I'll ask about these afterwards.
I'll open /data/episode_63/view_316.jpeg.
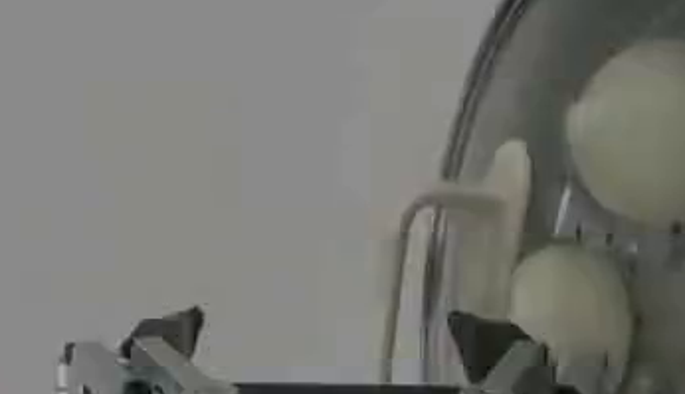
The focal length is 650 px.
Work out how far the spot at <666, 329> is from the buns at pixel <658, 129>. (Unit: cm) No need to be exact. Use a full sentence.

Going straight from the spot at <666, 329> to the buns at pixel <658, 129> covers 8 cm.

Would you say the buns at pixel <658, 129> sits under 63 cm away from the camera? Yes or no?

Yes

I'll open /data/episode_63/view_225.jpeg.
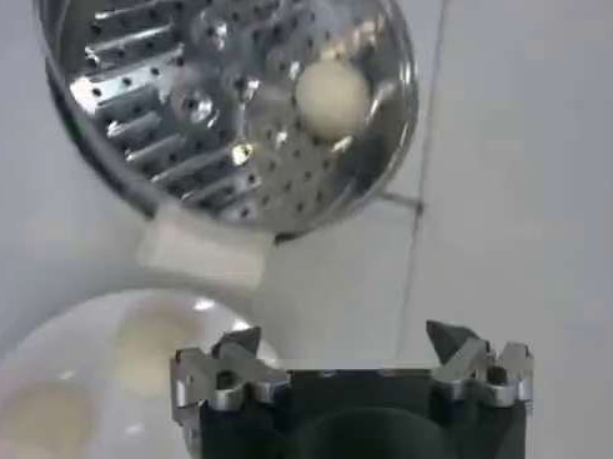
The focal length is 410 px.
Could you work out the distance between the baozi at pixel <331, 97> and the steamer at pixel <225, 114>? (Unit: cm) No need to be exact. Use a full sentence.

Measured point to point, the baozi at pixel <331, 97> and the steamer at pixel <225, 114> are 10 cm apart.

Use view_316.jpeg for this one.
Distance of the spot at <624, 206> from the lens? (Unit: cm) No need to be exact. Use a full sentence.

The spot at <624, 206> sits 29 cm from the camera.

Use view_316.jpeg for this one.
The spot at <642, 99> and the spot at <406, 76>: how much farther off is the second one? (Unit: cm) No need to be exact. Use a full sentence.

The additional distance from the camera to the spot at <406, 76>, beyond the spot at <642, 99>, is 28 cm.

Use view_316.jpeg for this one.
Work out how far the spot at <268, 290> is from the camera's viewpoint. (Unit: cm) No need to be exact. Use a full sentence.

The z-distance from the camera to the spot at <268, 290> is 56 cm.

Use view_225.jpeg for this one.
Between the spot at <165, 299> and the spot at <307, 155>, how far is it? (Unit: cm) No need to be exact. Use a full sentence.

The direct distance between the spot at <307, 155> and the spot at <165, 299> works out to 21 cm.

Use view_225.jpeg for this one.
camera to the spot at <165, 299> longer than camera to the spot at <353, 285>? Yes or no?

No

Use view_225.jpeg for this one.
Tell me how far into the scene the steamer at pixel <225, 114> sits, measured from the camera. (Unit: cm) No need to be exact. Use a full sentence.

The depth of the steamer at pixel <225, 114> is 37 cm.

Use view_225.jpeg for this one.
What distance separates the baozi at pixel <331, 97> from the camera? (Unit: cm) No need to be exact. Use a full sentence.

The camera depth at the baozi at pixel <331, 97> is 37 cm.

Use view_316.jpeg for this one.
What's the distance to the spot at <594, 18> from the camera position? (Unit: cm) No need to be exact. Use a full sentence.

The spot at <594, 18> appears at a camera distance of 29 cm.

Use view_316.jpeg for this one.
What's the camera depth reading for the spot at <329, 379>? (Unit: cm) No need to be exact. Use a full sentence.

Relative to the camera, the spot at <329, 379> sits at a depth of 57 cm.

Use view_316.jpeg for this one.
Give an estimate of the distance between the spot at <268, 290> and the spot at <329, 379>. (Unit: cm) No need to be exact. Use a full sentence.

Measured in 3D, the distance from the spot at <268, 290> to the spot at <329, 379> is 10 cm.

